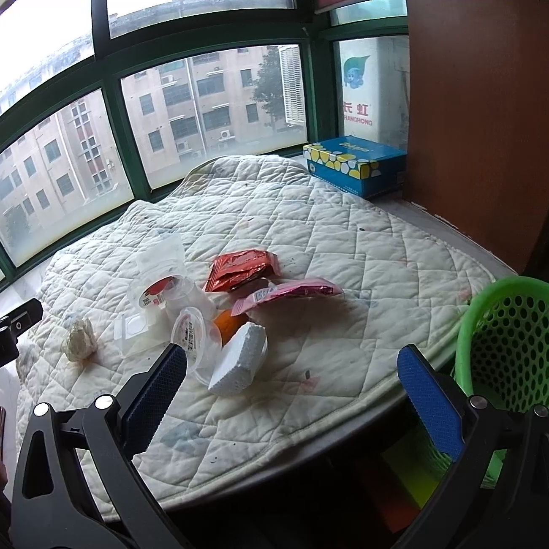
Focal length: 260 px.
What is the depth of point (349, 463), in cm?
33.7
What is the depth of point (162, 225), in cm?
54.1
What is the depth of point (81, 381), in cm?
25.4
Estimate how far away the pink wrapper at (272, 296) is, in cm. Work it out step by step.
Actual size ≈ 11.8 cm
Edge pixels: (234, 305), (333, 283)
Size in the image = sqrt((333 - 234)^2 + (305 - 283)^2) = 101 px
Depth = focal length * actual size / size in the image = 260 * 11.8 / 101 = 30.4 cm
